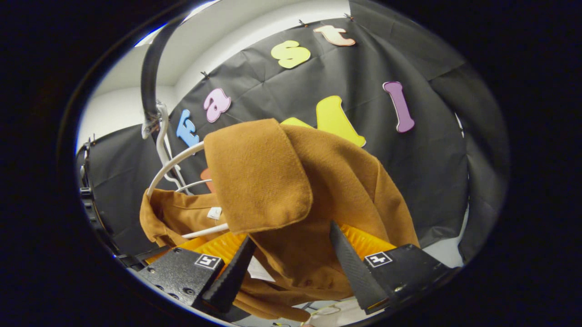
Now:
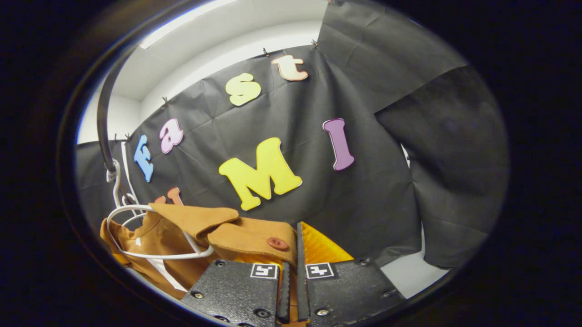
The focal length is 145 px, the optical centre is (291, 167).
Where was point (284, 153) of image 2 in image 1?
[346, 112]
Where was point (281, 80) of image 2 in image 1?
[329, 45]
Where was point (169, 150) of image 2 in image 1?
[216, 118]
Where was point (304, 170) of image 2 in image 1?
[367, 130]
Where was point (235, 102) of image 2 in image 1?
[285, 65]
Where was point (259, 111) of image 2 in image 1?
[313, 71]
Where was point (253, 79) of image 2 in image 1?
[299, 45]
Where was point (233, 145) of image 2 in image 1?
[290, 104]
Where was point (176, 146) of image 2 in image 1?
[224, 113]
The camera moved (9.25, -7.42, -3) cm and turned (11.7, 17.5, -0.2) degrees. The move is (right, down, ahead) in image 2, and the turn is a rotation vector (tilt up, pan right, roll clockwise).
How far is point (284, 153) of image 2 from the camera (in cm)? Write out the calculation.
In image 1: (346, 112)
Lens distortion: too large to triangulate
Depth ~ 73.8 cm
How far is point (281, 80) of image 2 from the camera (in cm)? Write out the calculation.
In image 1: (329, 45)
Lens distortion: too large to triangulate
Depth ~ 74.5 cm
